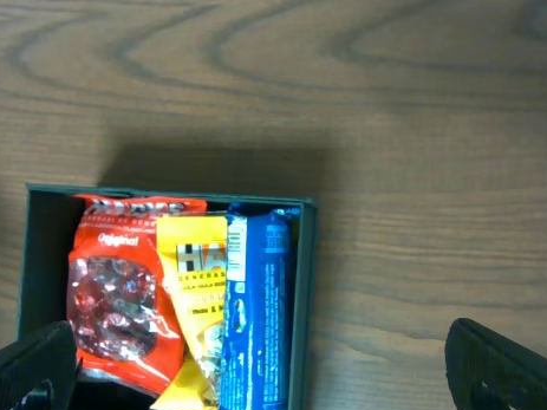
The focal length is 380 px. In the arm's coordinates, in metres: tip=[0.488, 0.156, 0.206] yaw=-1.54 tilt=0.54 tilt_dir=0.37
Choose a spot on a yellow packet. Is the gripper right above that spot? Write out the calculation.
Yellow packet: at (191, 236)
Going straight down, the gripper lands at: (303, 286)
Gap right in the picture ≈ -0.081 m
Gap up in the picture ≈ 0.031 m
Picture right, in the arm's axes = (cos(yaw), sin(yaw)) = (cos(-1.54), sin(-1.54)) = (0.031, -1.000)
Picture up, in the arm's axes = (-sin(yaw), cos(yaw)) = (1.000, 0.031)
Move = gap right × picture right + gap up × picture up = -0.081 × (0.031, -1.000) + 0.031 × (1.000, 0.031) = (0.028, 0.082) m
Target = tip + move = (0.488, 0.156) + (0.028, 0.082) = (0.516, 0.238) m
Distance to move = √(0.028² + 0.082²) = 0.087 m
Lined up (within 0.02 m)? 0.087 ≥ 0.02, so no
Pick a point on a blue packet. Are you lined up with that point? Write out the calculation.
Blue packet: at (260, 247)
Going straight down, the gripper lands at: (303, 286)
Gap right in the picture ≈ -0.026 m
Gap up in the picture ≈ 0.024 m
Picture right, in the arm's axes = (cos(yaw), sin(yaw)) = (cos(-1.54), sin(-1.54)) = (0.031, -1.000)
Picture up, in the arm's axes = (-sin(yaw), cos(yaw)) = (1.000, 0.031)
Move = gap right × picture right + gap up × picture up = -0.026 × (0.031, -1.000) + 0.024 × (1.000, 0.031) = (0.023, 0.027) m
Target = tip + move = (0.488, 0.156) + (0.023, 0.027) = (0.511, 0.183) m
Distance to move = √(0.023² + 0.027²) = 0.035 m
Lined up (within 0.02 m)? 0.035 ≥ 0.02, so no
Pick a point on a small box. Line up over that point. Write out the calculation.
Small box: at (108, 403)
Going straight down, the gripper lands at: (303, 286)
Gap right in the picture ≈ -0.163 m
Gap up in the picture ≈ -0.106 m
Picture right, in the arm's axes = (cos(yaw), sin(yaw)) = (cos(-1.54), sin(-1.54)) = (0.031, -1.000)
Picture up, in the arm's axes = (-sin(yaw), cos(yaw)) = (1.000, 0.031)
Move = gap right × picture right + gap up × picture up = -0.163 × (0.031, -1.000) + (-0.106) × (1.000, 0.031) = (-0.111, 0.160) m
Target = tip + move = (0.488, 0.156) + (-0.111, 0.160) = (0.377, 0.316) m
Distance to move = √((-0.111)² + 0.160²) = 0.195 m
Lined up already (within 0.02 m)? 0.195 ≥ 0.02, so no
